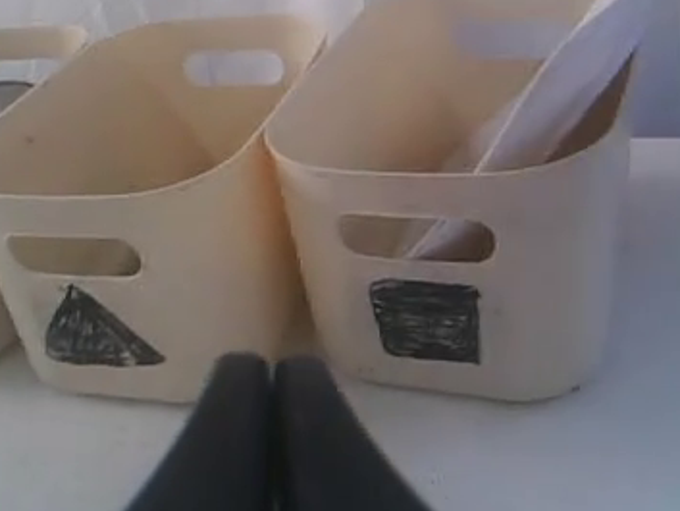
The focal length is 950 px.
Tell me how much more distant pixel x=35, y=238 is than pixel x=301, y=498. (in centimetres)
41.0 cm

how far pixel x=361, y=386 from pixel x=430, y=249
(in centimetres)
12.0 cm

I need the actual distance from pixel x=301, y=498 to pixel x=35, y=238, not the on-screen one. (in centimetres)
44.1 cm

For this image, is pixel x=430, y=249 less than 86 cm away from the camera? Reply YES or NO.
YES

